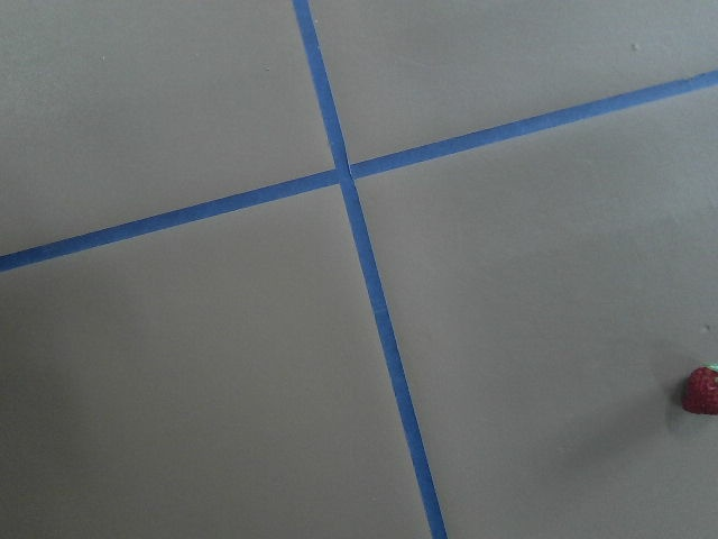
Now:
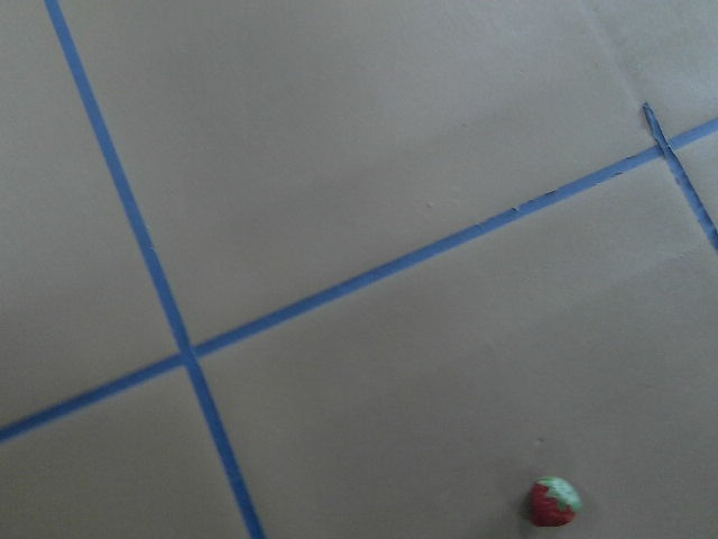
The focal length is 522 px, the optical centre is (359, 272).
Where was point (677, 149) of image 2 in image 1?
out of view
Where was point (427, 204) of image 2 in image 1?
[633, 47]
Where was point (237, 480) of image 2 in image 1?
[380, 311]
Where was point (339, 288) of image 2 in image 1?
[518, 126]
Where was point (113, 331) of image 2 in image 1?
[268, 135]
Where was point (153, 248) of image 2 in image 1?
[319, 49]
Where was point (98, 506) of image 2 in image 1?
[236, 313]
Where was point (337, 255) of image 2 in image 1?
[521, 89]
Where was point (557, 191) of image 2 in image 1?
out of view
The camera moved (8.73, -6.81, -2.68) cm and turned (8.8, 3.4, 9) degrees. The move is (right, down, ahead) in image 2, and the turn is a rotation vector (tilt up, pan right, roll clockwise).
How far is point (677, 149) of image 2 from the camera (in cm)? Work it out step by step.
Match in image 1: out of view, so can't triangulate
Depth by eye ~ 42.3 cm
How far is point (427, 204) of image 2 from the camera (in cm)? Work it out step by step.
Match in image 1: (633, 47)
Lens distortion: small
With the camera's turn undone = (633, 47) rotated by (-8.8, -3.4, -9) degrees = (552, 107)
Disparity in x = 552 - 427 = 125 px
Pixels from centre = 552 - 359 = 193 px
Depth = (focal length * move right - pixels from centre * move ahead) / disparity = (522 * 8.73 - 193 * (-2.68)) / 125 = (4557.06 - (-517.24)) / 125 = 5074.3 / 125 = 40.6 cm
